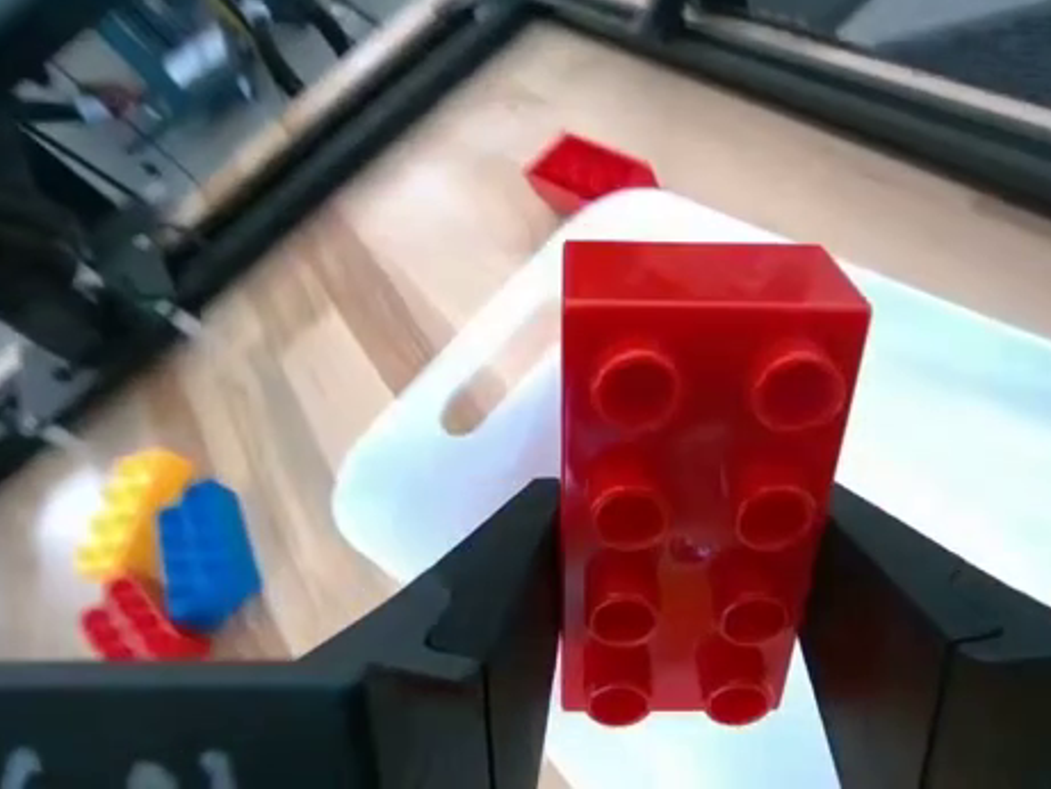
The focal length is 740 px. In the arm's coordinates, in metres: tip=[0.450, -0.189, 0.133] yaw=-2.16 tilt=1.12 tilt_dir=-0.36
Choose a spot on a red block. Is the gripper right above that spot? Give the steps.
Red block: pixel (710, 425)
Going straight down, the gripper lands at: (836, 744)
Error right in the picture: about 0.016 m (measured parallel to the ground, though from here the point appears left of the landing spot)
Error up in the picture: about -0.009 m (measured parallel to the ground, though from here the point appears above the landing spot)
Picture right, in the arm's axes = (cos(yaw), sin(yaw)) = (cos(-2.16), sin(-2.16)) = (-0.556, -0.831)
Picture up, in the arm's axes = (-sin(yaw), cos(yaw)) = (0.831, -0.556)
Move = error right * picture right + error up * picture up = 0.016 * (-0.556, -0.831) + (-0.009) * (0.831, -0.556) = (-0.016, -0.008) m
New position = tip + move = (0.450, -0.189) + (-0.016, -0.008) = (0.434, -0.197) m
Distance to move = sqrt((-0.016)^2 + (-0.008)^2) = 0.018 m
Lined up (within 0.02 m)? 0.018 < 0.02, so yes
